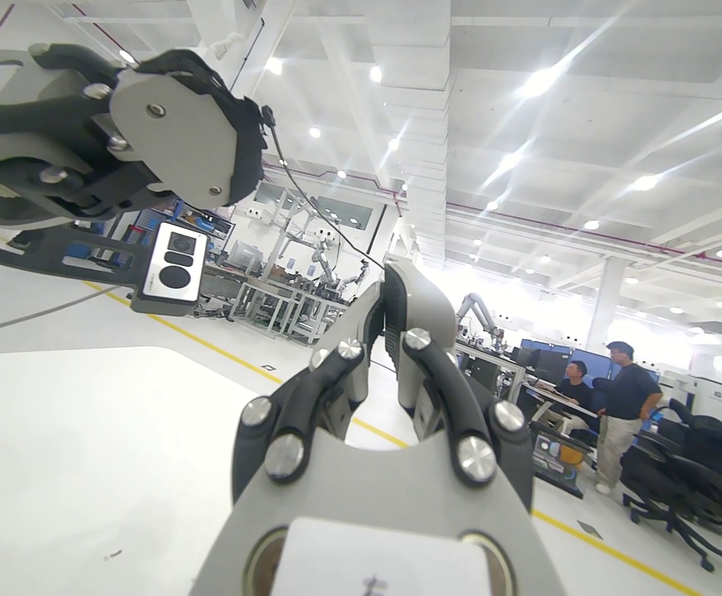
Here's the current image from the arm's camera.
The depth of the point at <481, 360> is three hundred forty centimetres.
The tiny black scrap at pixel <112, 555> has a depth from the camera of twenty-four centimetres.
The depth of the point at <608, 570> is one hundred fifty-one centimetres.
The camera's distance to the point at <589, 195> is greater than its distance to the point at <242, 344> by one hundred six centimetres.
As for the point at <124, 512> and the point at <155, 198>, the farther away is the point at <124, 512>.
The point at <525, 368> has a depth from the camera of three hundred ten centimetres.
